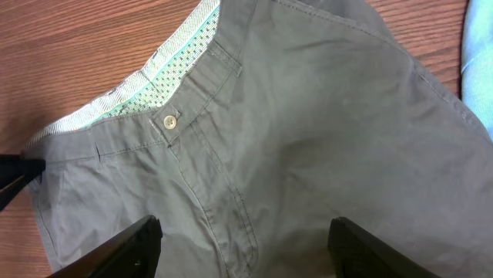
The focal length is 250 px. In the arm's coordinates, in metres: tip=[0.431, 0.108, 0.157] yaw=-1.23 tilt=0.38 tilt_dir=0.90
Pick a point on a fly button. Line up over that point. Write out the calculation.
Fly button: at (169, 120)
Going straight down, the gripper lands at: (277, 157)
Gap right in the picture ≈ -0.119 m
Gap up in the picture ≈ 0.033 m
Picture right, in the arm's axes = (cos(yaw), sin(yaw)) = (cos(-1.23), sin(-1.23)) = (0.334, -0.942)
Picture up, in the arm's axes = (-sin(yaw), cos(yaw)) = (0.942, 0.334)
Move = gap right · picture right + gap up · picture up = -0.119 · (0.334, -0.942) + 0.033 · (0.942, 0.334) = (-0.009, 0.123) m
Target = tip + move = (0.431, 0.108) + (-0.009, 0.123) = (0.422, 0.231) m
Distance to move = √((-0.009)² + 0.123²) = 0.123 m
Lined up before moving (within 0.02 m)? 0.123 ≥ 0.02, so no
